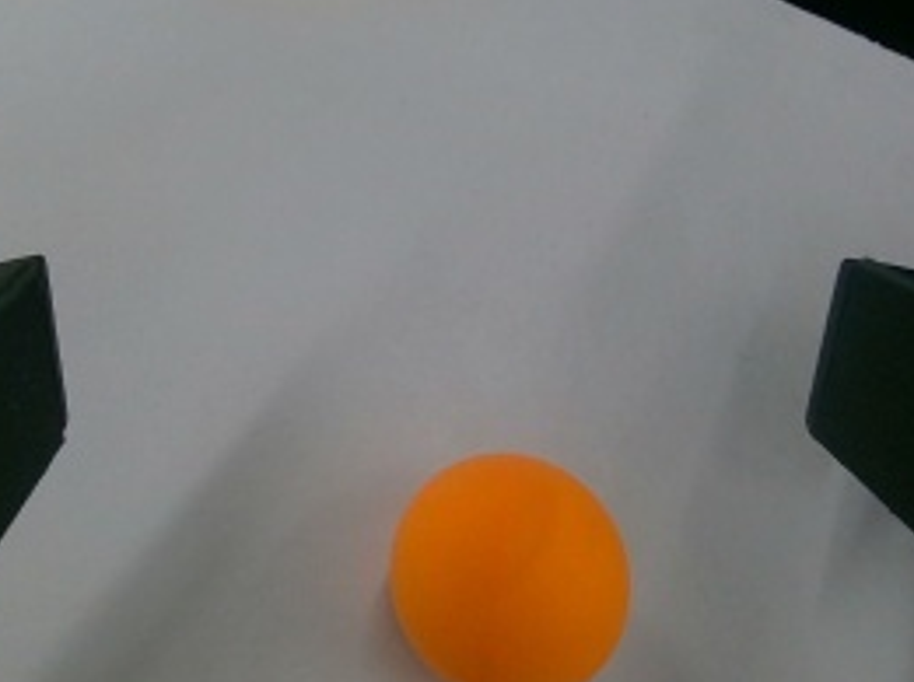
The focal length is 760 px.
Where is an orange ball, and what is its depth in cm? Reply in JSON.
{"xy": [509, 557], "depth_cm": 11.5}
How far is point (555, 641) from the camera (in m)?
0.113
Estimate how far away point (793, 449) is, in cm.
17.9
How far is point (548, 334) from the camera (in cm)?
18.6
